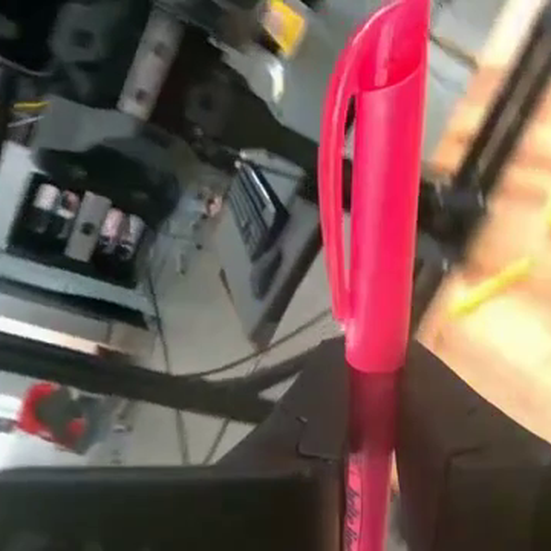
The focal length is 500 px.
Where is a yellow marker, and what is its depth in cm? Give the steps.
Pixel: (470, 297)
Opposite edges: (450, 309), (532, 264)
Span in pixels = √((532 − 450)² + (309 − 264)²) = 94 px
Actual span ≈ 13.1 cm
Distance from the camera = focal length × actual span ÷ span in pixels = 500 × 13.1 ÷ 94 = 69.7 cm
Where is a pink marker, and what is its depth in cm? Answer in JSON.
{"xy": [378, 71], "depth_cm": 7.4}
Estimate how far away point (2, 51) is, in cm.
20.6
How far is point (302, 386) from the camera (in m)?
0.08
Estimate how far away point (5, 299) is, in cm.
530.9
